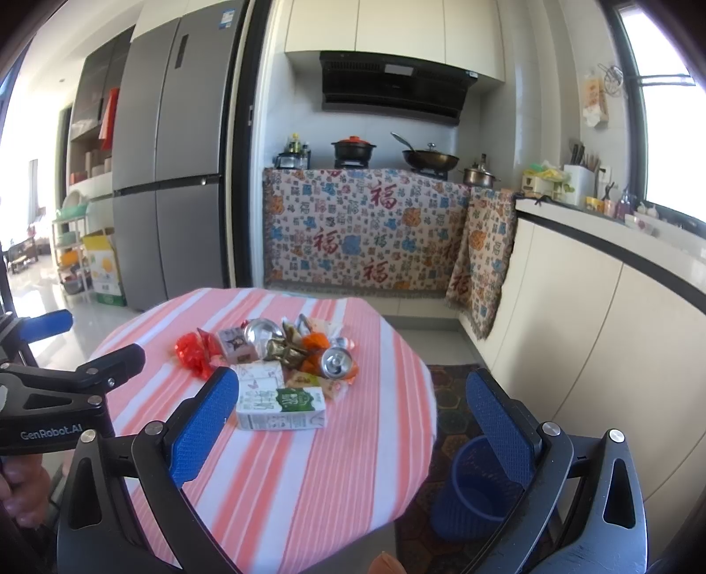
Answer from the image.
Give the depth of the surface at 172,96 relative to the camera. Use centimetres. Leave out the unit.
87.7

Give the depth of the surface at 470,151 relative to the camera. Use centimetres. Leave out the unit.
151.7

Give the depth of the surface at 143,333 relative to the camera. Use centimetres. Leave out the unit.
46.5

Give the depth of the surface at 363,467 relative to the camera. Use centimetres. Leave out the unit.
29.3

